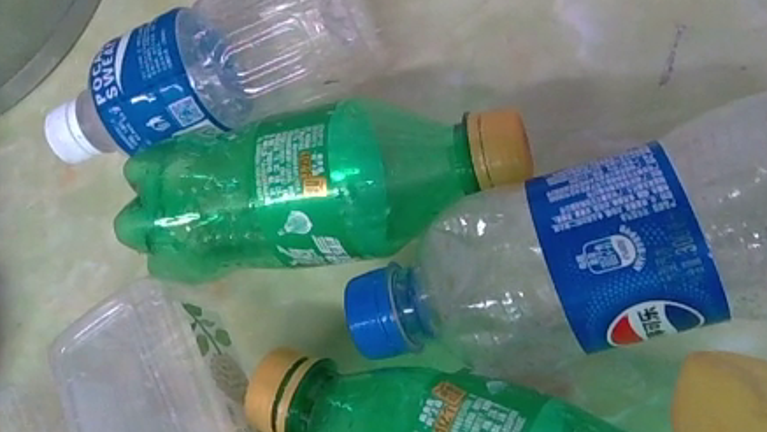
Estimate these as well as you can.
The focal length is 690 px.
1. Is the green bottle at pixel column 334, row 183 past the 9 inches mark from the gripper's fingertips when measured in a straight line?
no
2. Are the fingers to the right of the blue-labelled bottle at pixel column 283, row 39?
yes
3. quick one: in the image, would the green bottle at pixel column 334, row 183 go down or up to get to the blue cap at pixel column 369, row 302?
down
